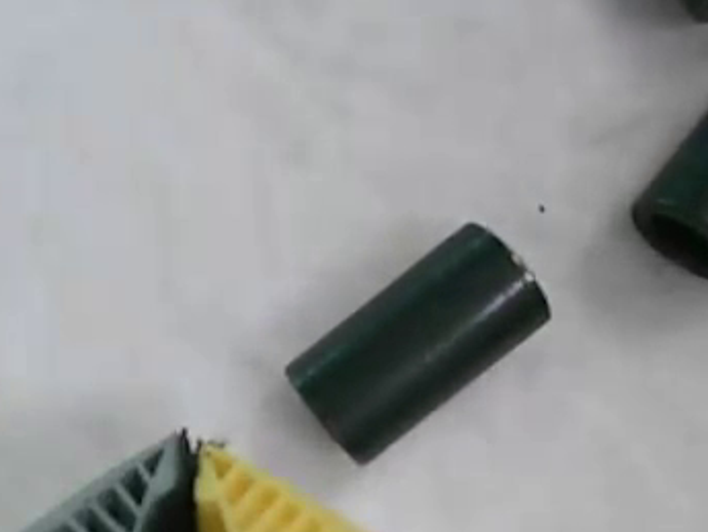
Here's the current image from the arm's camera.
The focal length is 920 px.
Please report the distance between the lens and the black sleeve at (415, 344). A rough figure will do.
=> about 14 cm
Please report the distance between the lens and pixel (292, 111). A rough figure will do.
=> about 15 cm
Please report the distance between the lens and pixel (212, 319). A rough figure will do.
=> about 15 cm
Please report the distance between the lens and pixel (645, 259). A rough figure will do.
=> about 15 cm
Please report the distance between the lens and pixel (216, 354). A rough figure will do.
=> about 15 cm
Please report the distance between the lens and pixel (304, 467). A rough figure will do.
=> about 15 cm
